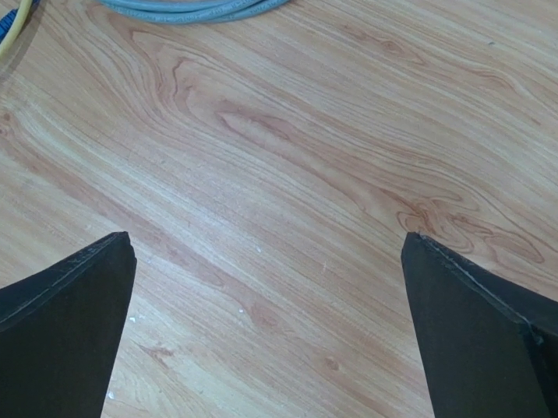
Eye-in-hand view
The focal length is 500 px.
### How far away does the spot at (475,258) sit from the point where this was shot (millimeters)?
Approx. 290 mm.

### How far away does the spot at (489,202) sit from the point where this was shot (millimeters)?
Approx. 288 mm.

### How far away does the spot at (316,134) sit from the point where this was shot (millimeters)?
Approx. 306 mm.

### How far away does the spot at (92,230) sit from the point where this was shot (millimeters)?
Approx. 336 mm.

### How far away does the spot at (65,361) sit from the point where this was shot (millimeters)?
Approx. 102 mm.

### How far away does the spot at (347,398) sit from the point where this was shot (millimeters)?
Approx. 305 mm.

